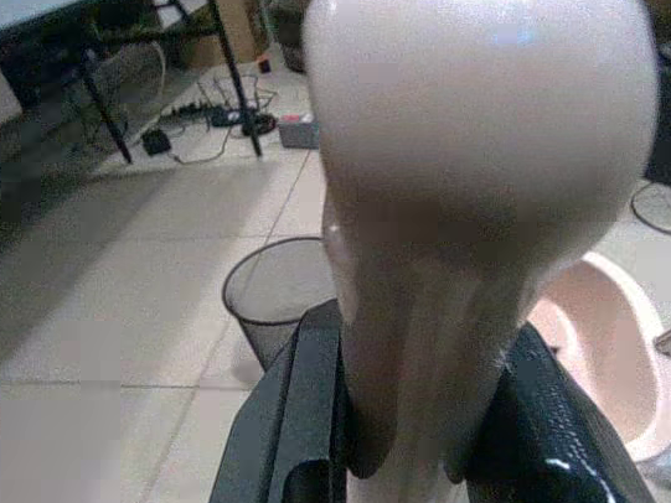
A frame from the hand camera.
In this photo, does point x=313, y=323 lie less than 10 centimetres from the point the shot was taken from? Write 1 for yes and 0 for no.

1

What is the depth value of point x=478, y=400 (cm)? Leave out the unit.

6.1

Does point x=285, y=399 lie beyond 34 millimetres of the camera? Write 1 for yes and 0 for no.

1

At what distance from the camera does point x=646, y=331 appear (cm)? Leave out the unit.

41.5

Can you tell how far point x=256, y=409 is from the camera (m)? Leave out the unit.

0.067

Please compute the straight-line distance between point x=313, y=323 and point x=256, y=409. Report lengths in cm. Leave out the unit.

1.6

